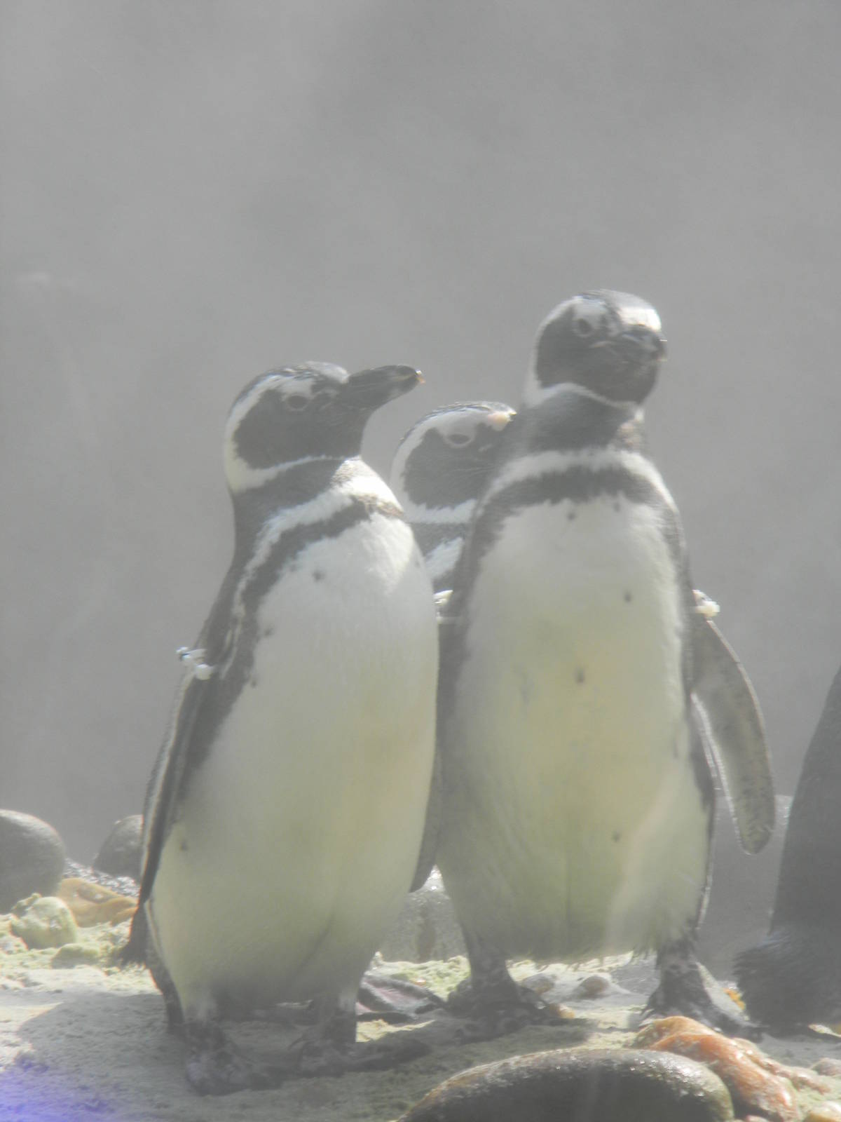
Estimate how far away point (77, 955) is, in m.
7.505
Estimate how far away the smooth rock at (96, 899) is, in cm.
767.8
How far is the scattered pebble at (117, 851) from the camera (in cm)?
787.2
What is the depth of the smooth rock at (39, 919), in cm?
759.6
